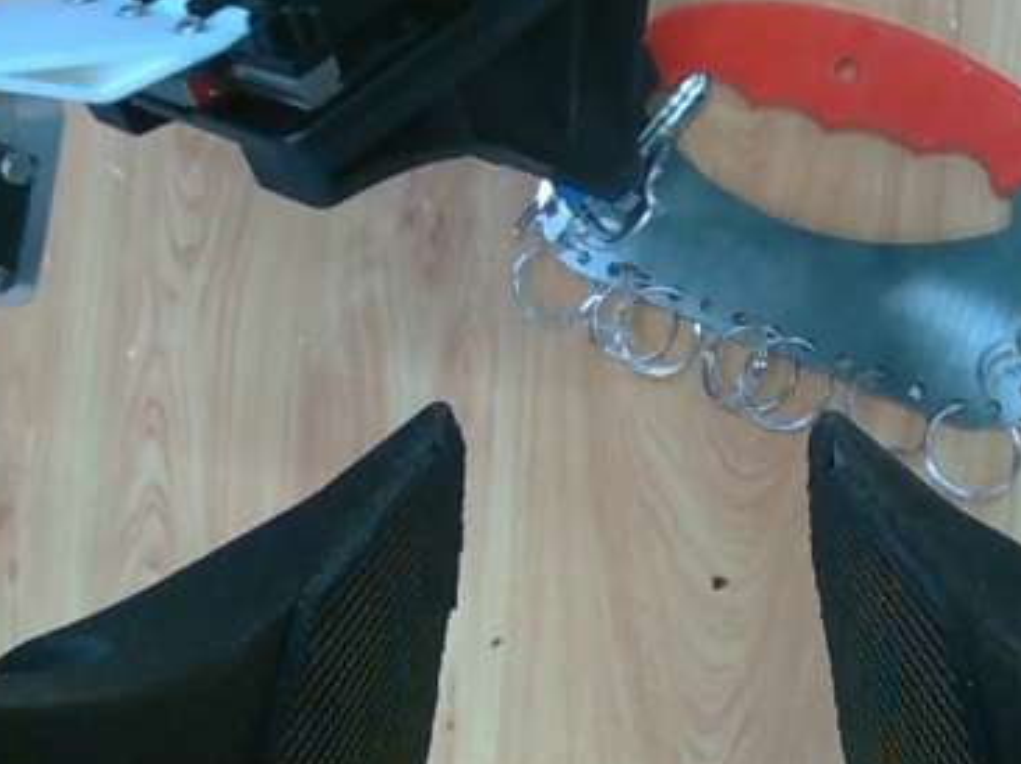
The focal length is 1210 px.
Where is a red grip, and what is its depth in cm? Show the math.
Position in the image: (835, 65)
Edges: (847, 130), (883, 24)
Size in pixels = sqrt((883 - 847)^2 + (130 - 24)^2) = 112 px
Actual size ≈ 2.8 cm
Depth = focal length * actual size / size in pixels = 1210 * 2.8 / 112 = 30.2 cm
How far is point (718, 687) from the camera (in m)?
0.324
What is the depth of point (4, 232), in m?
0.207
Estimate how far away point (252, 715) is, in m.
0.070
